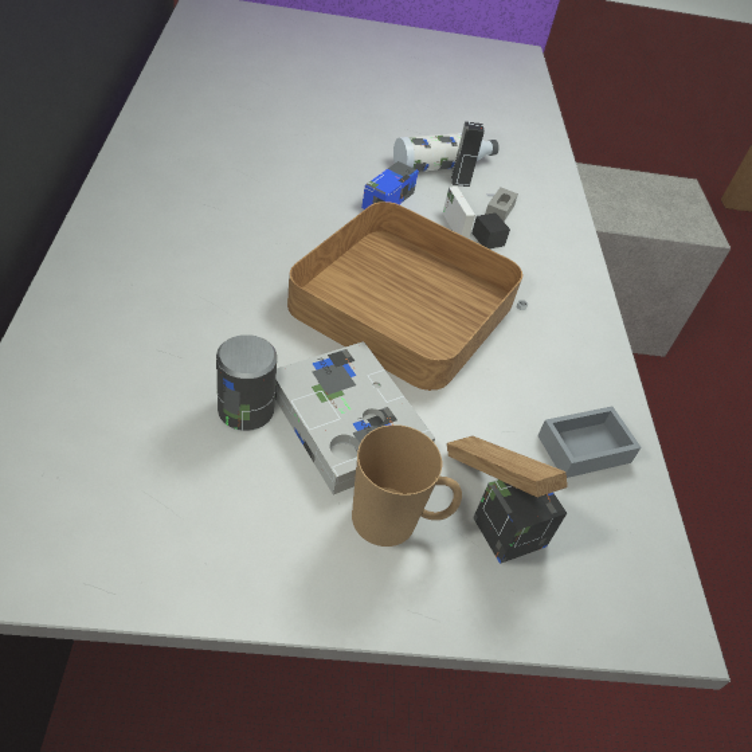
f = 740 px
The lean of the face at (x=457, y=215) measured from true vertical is 1 deg.
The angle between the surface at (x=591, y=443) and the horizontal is 0 deg.
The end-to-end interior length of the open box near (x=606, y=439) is 10 cm.
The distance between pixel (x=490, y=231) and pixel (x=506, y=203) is 14 cm.
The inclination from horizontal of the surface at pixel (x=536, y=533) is 90 deg.
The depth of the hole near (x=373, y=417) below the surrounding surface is 1 cm.
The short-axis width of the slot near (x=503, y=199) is 2 cm.
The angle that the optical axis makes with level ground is 47 deg.
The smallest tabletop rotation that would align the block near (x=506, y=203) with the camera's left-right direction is 64 deg.
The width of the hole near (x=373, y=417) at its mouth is 3 cm.
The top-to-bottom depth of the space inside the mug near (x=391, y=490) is 11 cm.
